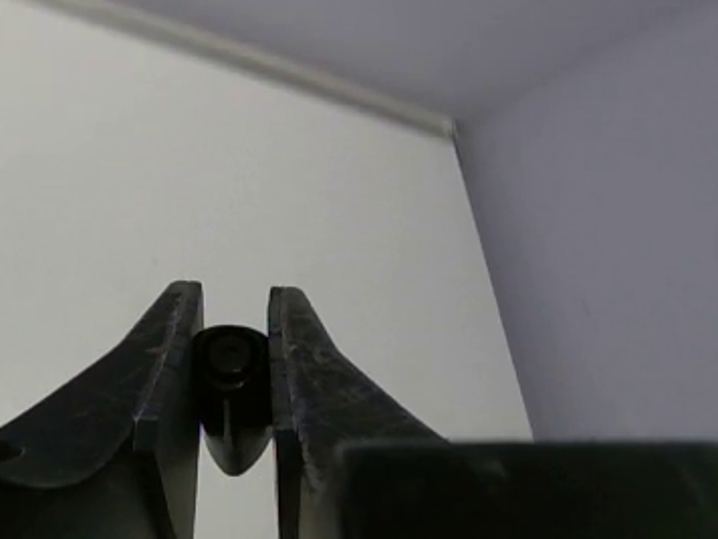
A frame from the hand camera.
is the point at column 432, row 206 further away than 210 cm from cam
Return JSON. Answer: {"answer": false}
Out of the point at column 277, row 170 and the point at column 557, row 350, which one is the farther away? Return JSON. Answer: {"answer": "point at column 557, row 350"}
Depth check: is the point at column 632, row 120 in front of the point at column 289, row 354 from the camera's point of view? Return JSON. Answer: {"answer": false}
